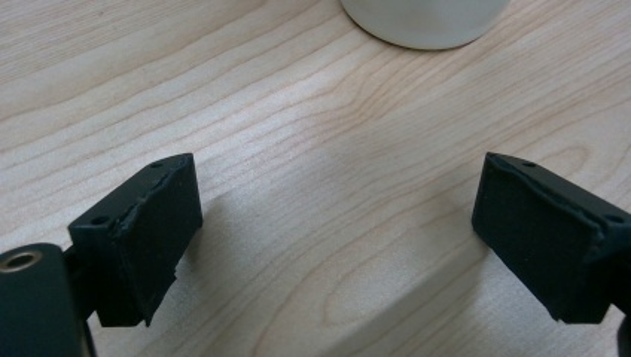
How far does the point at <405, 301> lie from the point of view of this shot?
8.8 cm
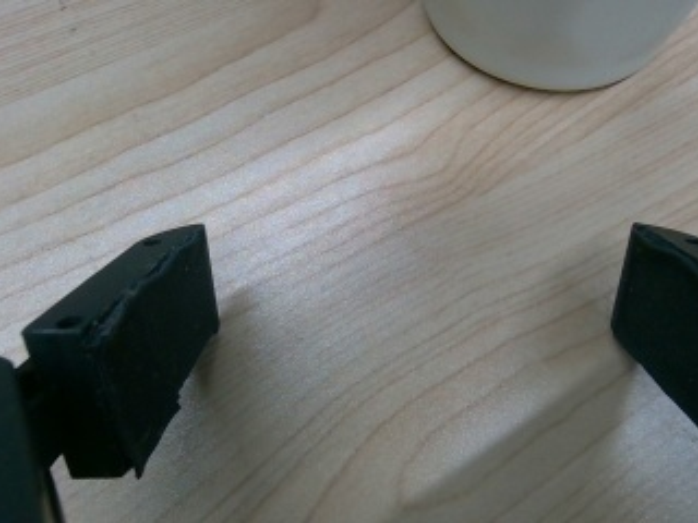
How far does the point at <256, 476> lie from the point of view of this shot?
8.7 cm
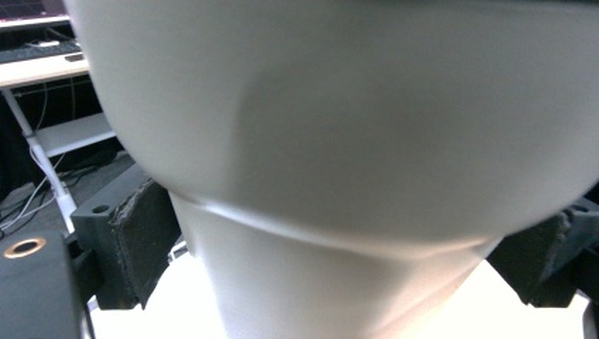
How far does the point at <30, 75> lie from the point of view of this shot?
108.3 cm
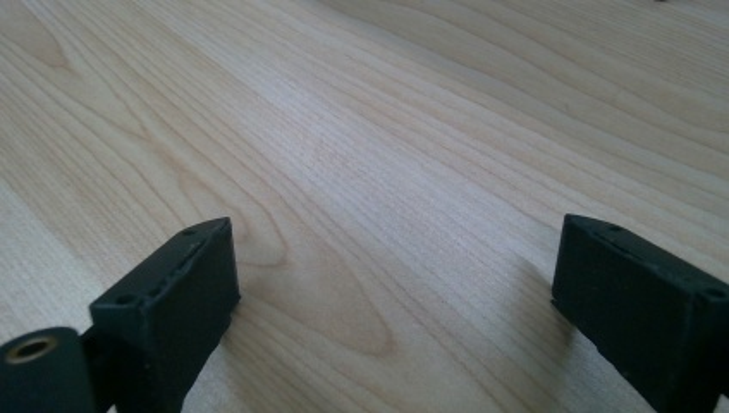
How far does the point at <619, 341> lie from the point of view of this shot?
6.9 cm
